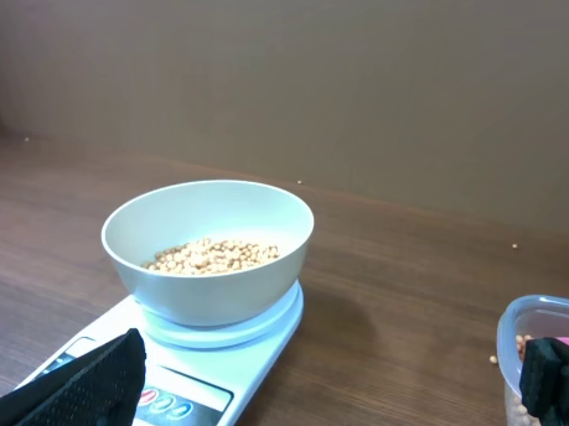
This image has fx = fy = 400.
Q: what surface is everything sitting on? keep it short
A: dark brown wood-look tabletop
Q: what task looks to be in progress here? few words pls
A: weighing out dried beans or grains
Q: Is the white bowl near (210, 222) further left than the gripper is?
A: Yes.
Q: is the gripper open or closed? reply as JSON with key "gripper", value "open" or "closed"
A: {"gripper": "open"}
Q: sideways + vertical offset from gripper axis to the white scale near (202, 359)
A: Left: 0.105 m / down: 0.158 m.
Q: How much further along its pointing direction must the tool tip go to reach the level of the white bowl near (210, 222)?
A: 0.293 m.
